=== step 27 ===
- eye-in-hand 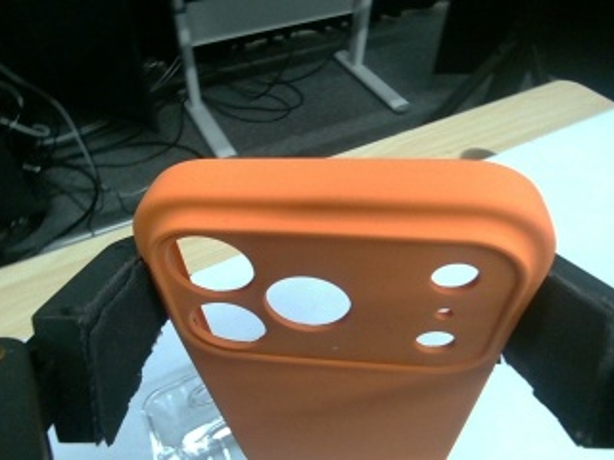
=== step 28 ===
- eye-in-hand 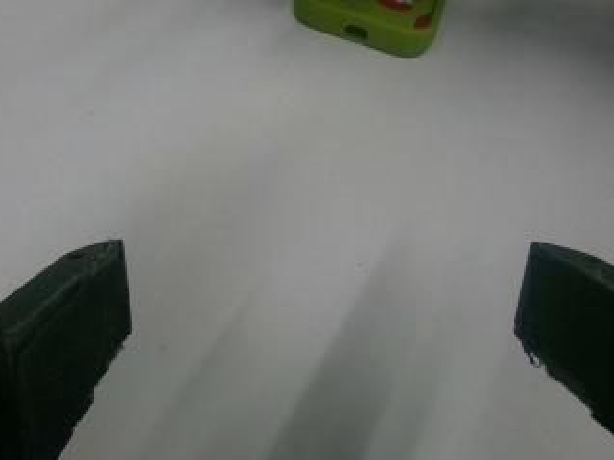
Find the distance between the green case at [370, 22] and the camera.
approx. 20.7 centimeters
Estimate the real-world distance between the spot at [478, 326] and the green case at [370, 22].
approx. 15.2 centimeters
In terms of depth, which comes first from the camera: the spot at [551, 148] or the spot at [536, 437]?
the spot at [536, 437]
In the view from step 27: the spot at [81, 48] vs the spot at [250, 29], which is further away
the spot at [250, 29]
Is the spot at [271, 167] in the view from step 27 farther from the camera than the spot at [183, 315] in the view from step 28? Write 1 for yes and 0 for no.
0
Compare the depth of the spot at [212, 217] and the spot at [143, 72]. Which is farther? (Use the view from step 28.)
the spot at [143, 72]
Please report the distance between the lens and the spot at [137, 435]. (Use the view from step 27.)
approx. 26.1 centimeters
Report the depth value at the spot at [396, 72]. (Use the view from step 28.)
approx. 20.9 centimeters
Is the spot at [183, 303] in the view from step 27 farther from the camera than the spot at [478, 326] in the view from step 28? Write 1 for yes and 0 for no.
0
